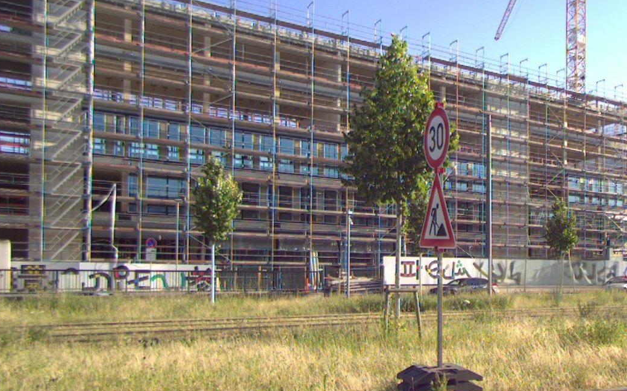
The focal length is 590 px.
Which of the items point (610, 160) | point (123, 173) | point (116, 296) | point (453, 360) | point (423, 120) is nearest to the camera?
point (423, 120)

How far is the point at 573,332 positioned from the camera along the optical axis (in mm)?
8754

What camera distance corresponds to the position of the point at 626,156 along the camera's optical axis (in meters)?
63.6

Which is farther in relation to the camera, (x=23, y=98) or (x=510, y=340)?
(x=23, y=98)

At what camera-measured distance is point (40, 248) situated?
137 ft

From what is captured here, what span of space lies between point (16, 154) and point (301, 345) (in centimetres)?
3538

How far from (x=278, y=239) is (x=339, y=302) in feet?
83.8

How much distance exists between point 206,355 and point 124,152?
3698cm

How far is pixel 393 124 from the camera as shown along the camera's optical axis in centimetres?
1065

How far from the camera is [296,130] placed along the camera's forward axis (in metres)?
48.7

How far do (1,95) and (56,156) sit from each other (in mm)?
4580

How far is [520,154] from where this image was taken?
5913cm

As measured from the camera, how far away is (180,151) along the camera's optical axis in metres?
45.7

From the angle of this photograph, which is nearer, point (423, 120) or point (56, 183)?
point (423, 120)

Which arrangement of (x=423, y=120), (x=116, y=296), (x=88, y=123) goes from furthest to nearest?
1. (x=88, y=123)
2. (x=116, y=296)
3. (x=423, y=120)

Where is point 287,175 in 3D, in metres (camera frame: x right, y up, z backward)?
(-1.92, 1.45, -48.99)

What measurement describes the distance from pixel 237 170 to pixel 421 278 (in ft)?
53.1

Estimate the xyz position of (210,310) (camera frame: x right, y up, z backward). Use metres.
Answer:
(-3.55, -3.91, -21.48)

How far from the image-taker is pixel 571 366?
22.5 ft

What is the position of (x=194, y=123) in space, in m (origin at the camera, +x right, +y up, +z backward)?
(-8.77, 5.14, -47.79)

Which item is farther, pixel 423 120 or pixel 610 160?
pixel 610 160

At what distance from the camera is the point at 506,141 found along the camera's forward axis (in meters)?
58.5

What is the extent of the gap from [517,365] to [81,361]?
6182mm
